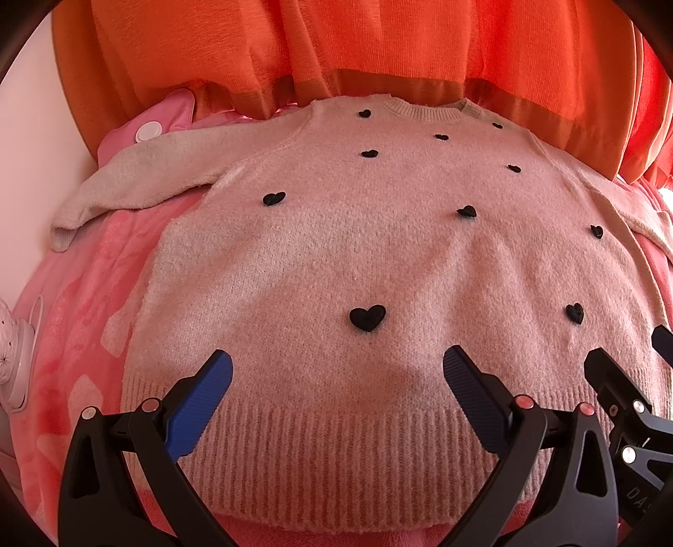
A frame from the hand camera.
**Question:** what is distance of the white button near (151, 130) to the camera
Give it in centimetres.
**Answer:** 30.5 centimetres

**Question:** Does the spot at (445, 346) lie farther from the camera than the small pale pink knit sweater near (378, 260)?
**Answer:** no

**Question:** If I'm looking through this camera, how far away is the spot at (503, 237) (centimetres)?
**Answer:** 17.6 centimetres

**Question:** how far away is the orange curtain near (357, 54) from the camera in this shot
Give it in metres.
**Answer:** 0.303 metres

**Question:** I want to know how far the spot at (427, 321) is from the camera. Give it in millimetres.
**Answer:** 139 millimetres

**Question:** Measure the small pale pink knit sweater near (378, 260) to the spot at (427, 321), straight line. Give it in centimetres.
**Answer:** 5.4 centimetres

